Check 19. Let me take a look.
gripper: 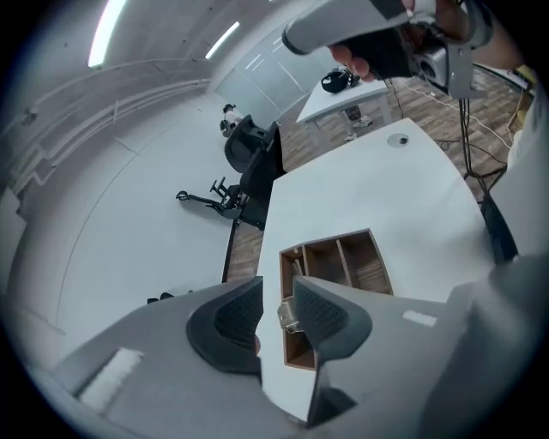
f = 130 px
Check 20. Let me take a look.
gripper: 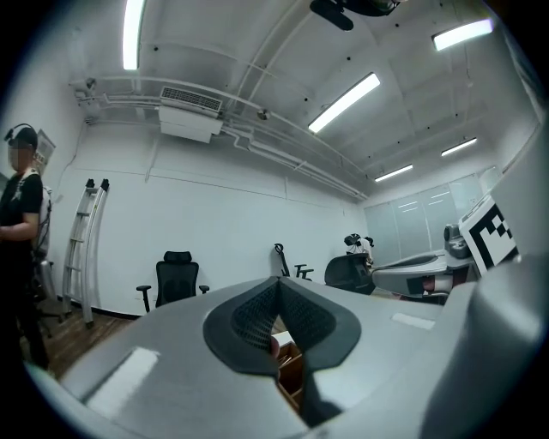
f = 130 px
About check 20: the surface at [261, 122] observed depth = 6.96 meters
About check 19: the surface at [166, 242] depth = 4.66 meters
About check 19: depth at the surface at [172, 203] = 5.38 meters
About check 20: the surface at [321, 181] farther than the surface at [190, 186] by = 4.61 meters
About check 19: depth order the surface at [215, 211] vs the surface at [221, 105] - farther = the surface at [221, 105]
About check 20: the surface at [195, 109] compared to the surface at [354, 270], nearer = the surface at [354, 270]
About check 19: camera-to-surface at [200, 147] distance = 7.67 meters
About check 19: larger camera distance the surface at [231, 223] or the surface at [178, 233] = the surface at [231, 223]
